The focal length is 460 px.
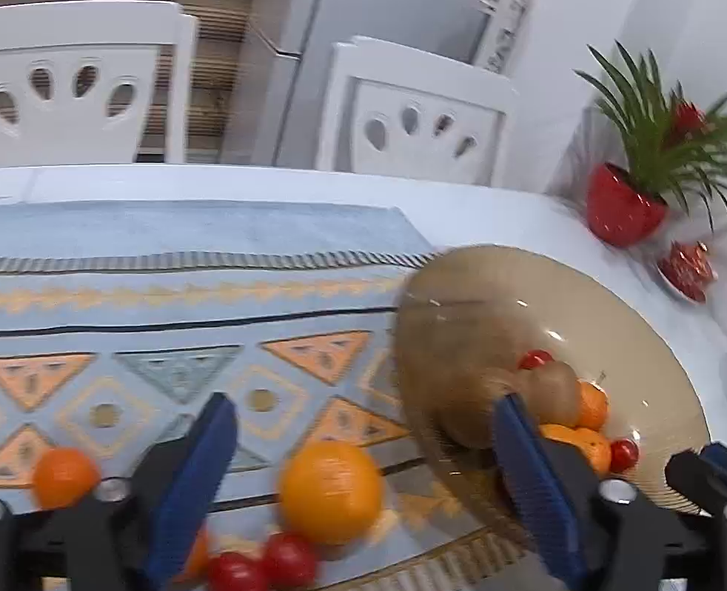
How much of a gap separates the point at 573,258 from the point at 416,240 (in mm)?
281

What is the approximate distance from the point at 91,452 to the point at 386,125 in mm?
612

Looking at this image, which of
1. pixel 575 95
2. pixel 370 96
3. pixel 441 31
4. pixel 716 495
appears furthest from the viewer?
pixel 441 31

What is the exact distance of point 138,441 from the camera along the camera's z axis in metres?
0.23

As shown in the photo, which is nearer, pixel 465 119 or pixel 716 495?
pixel 716 495

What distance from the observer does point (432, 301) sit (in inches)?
13.32

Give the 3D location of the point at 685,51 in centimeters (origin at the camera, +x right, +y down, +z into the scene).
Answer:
(62.8, -46.9, 62.9)

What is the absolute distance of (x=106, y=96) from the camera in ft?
1.70

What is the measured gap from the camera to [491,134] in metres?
0.77

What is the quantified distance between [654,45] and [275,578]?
945 mm

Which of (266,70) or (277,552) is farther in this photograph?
(266,70)

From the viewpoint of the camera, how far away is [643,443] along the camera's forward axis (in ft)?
1.04

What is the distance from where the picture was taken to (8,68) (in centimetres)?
41.9

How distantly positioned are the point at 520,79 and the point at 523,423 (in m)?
0.89

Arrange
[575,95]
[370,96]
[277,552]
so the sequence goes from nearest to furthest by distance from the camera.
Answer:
[277,552]
[370,96]
[575,95]

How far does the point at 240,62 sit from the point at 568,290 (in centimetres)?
136.7

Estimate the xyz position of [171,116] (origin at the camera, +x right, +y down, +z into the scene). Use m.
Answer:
(-0.274, -0.253, 0.576)

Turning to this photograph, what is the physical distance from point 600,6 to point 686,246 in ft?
1.48

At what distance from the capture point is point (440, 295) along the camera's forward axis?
0.34 metres

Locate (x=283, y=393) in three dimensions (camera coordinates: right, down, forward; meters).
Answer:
(-0.053, 0.065, 0.293)

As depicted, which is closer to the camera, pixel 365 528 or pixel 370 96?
pixel 365 528

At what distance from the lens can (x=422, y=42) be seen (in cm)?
106.4

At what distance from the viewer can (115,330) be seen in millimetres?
279
